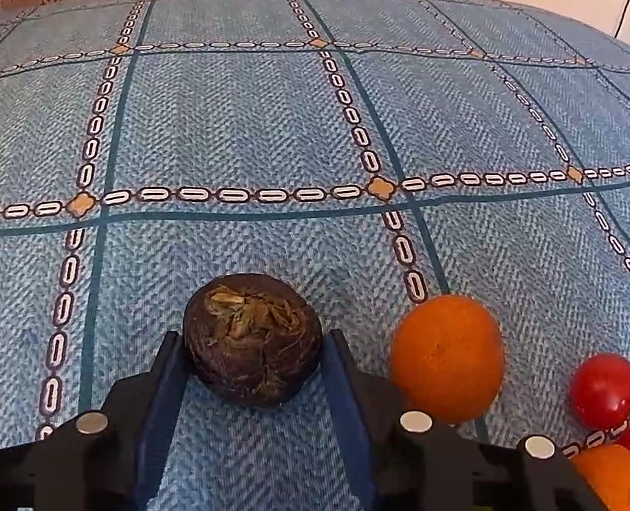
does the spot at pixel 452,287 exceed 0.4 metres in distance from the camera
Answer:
No.
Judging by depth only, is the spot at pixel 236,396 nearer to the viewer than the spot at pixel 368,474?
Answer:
No.
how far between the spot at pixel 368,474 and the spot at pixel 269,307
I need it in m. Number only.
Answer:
0.056
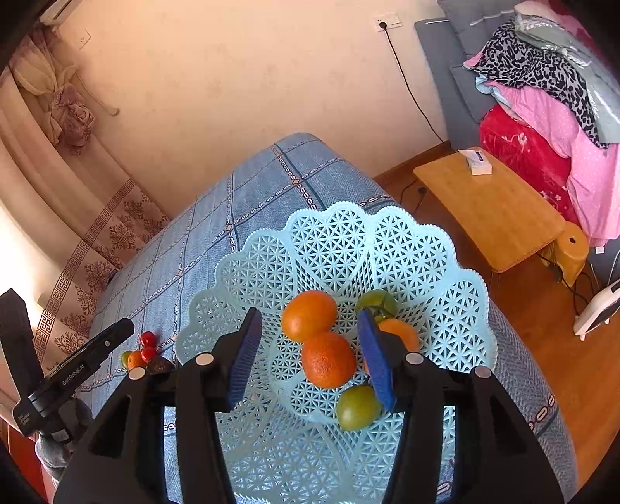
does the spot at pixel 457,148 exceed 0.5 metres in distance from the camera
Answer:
Yes.
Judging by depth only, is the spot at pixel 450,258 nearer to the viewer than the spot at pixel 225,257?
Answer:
Yes.
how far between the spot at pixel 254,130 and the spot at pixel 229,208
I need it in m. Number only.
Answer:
0.812
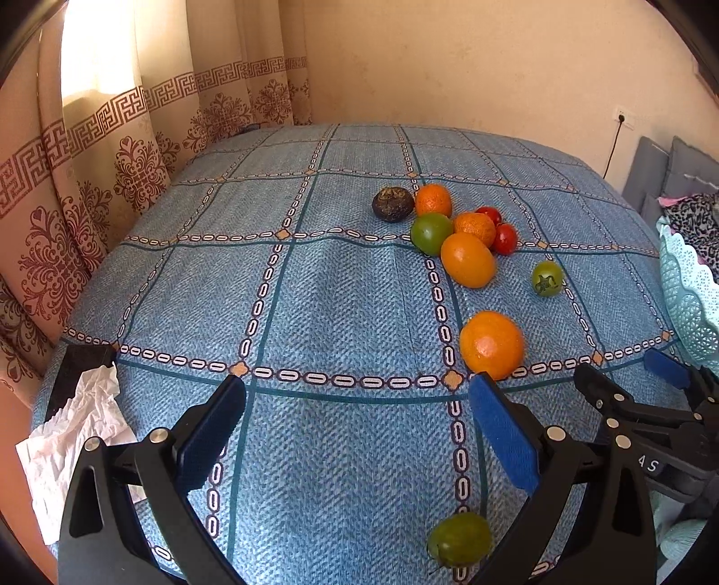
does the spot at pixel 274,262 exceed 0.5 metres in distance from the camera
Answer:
No.
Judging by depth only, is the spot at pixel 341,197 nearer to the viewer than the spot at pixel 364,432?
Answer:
No.
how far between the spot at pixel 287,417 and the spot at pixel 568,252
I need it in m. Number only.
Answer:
0.293
